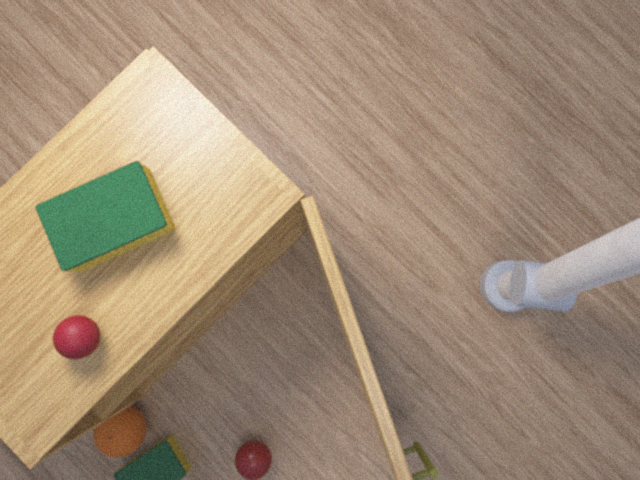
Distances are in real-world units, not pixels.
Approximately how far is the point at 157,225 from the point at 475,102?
23.69 inches

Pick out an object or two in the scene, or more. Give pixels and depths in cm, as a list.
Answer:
- ball [253, 460]: 79.5 cm

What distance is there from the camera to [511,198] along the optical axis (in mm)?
884

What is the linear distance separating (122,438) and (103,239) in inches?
15.86

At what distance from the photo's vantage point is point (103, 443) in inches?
30.91

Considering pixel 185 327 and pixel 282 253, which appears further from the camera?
pixel 282 253

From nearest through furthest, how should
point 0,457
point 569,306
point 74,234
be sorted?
point 74,234, point 569,306, point 0,457

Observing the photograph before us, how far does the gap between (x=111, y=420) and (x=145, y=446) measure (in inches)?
3.56

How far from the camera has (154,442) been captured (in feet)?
2.79

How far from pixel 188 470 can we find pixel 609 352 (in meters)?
0.69

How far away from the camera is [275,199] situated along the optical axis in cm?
55.9

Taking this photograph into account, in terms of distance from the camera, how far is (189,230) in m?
0.56

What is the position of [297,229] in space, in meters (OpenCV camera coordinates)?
(-0.036, -0.017, 0.867)

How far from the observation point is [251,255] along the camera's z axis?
2.325 feet

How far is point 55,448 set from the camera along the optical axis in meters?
0.57

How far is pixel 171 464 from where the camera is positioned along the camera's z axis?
31.92 inches

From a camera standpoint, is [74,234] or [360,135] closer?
[74,234]

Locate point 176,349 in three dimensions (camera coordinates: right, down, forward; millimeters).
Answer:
(-226, 172, 851)
